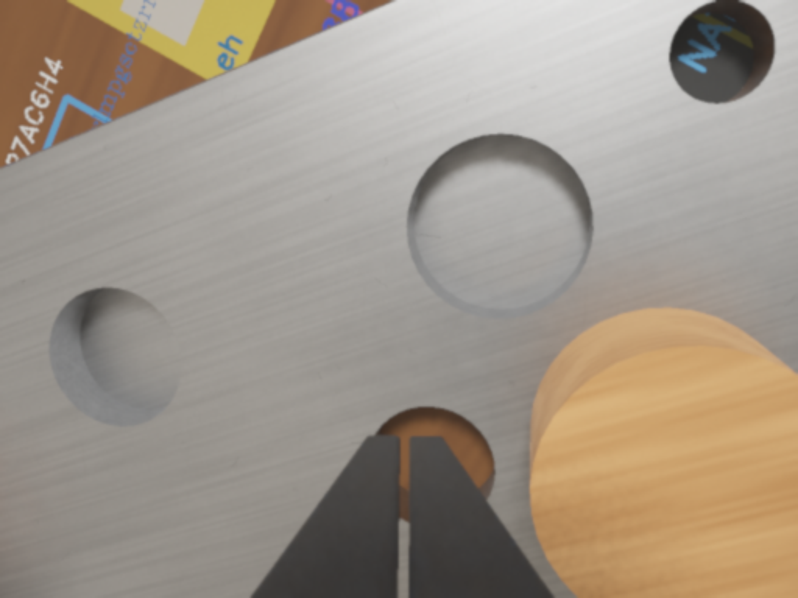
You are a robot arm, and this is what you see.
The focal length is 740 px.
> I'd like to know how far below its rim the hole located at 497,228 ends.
roughly 1 cm
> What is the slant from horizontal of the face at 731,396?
roughly 0 deg
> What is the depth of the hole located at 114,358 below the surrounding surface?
roughly 1 cm
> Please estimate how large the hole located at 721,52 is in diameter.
roughly 2 cm
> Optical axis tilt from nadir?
roughly 15 deg
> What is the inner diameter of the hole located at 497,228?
roughly 4 cm
